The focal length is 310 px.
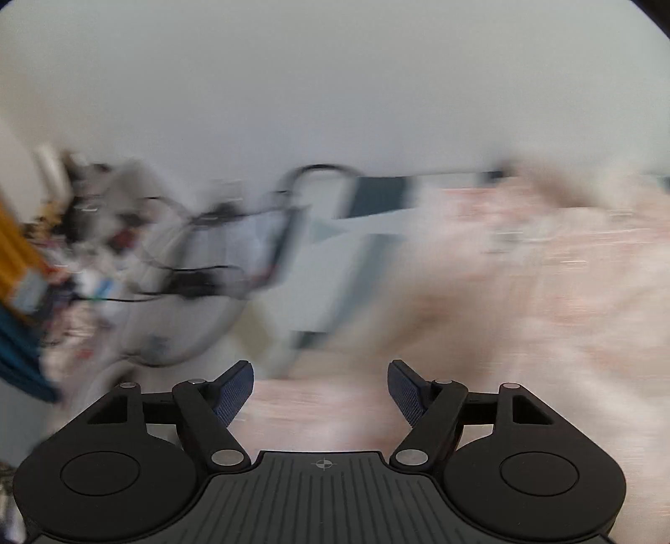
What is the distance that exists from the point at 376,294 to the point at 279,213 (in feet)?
0.783

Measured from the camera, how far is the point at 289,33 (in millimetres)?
274

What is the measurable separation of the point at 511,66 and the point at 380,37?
142 millimetres

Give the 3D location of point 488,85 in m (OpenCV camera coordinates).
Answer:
(0.178, -0.220, 0.245)

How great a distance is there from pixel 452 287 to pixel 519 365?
96 mm

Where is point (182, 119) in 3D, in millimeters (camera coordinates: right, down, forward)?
(-233, -291, 433)

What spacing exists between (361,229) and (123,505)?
1.170 ft

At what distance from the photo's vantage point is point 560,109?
0.722 feet

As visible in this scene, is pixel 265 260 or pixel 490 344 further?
pixel 265 260

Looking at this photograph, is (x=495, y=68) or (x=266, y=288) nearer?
(x=495, y=68)

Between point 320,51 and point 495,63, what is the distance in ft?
0.647

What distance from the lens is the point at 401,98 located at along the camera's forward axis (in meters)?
0.305

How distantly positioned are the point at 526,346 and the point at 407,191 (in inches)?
9.54

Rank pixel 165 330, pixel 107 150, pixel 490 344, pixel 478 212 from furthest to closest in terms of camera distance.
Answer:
1. pixel 107 150
2. pixel 165 330
3. pixel 478 212
4. pixel 490 344

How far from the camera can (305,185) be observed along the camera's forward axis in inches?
18.62

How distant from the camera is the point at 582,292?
0.645 feet

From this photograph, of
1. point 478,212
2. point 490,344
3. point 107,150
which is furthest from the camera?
point 107,150

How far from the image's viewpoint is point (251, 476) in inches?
2.02

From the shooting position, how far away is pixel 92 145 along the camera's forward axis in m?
0.547

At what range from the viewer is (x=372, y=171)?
0.409m

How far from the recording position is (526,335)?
20.6cm

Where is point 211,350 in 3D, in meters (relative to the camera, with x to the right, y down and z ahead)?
(-0.124, 0.065, 0.339)

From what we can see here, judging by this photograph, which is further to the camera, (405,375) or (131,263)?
(131,263)
